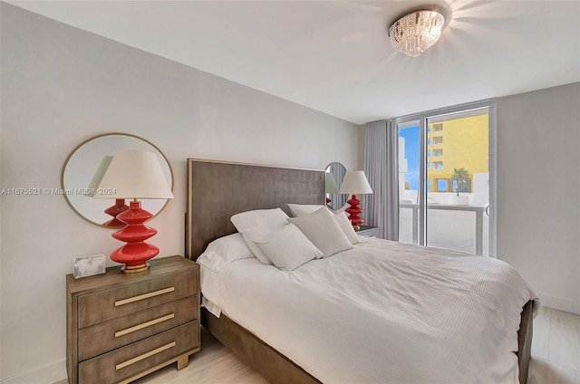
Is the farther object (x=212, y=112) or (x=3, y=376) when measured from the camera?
(x=212, y=112)

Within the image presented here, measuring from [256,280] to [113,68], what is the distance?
6.21ft

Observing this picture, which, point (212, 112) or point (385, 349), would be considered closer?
point (385, 349)

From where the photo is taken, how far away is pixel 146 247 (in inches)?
68.6

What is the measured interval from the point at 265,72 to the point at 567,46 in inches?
95.0

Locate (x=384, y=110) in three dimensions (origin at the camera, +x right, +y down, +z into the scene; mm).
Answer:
(1340, -1148, 3551)

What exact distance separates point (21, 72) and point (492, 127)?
450 cm

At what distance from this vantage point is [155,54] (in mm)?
2088

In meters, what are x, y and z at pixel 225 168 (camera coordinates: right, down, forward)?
(-0.64, -0.24, 2.46)

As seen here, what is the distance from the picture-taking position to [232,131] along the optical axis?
260cm

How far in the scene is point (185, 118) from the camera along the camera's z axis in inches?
89.2

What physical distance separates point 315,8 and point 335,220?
5.77 ft

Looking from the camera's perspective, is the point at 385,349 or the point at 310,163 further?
the point at 310,163

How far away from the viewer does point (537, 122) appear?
2.80 metres

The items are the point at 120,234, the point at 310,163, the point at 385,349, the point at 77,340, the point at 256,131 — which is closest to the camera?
the point at 385,349

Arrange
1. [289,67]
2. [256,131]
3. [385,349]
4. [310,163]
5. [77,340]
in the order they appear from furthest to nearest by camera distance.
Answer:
[310,163], [256,131], [289,67], [77,340], [385,349]

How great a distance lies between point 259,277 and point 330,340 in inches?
26.4

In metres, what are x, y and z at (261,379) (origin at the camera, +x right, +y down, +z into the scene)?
(-0.19, 1.24, 1.67)

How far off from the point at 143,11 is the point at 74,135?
955mm

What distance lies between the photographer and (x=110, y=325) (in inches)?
58.2

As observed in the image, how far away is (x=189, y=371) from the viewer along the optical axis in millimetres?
1738

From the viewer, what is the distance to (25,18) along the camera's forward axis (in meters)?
1.58

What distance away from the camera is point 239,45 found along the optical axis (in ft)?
6.37
